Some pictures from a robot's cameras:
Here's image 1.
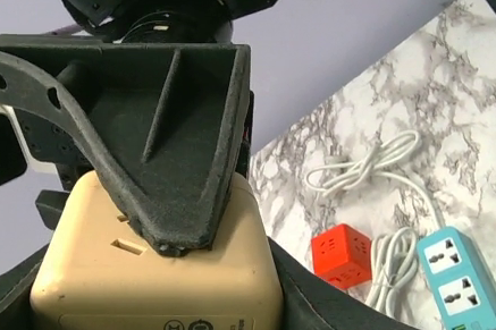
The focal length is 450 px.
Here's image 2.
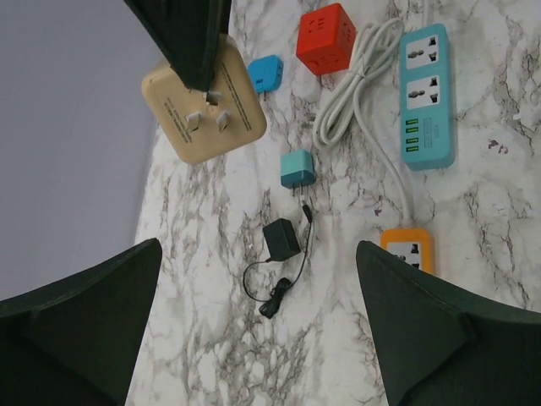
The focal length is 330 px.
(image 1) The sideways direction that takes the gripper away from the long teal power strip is left.
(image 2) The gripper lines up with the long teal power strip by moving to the right.
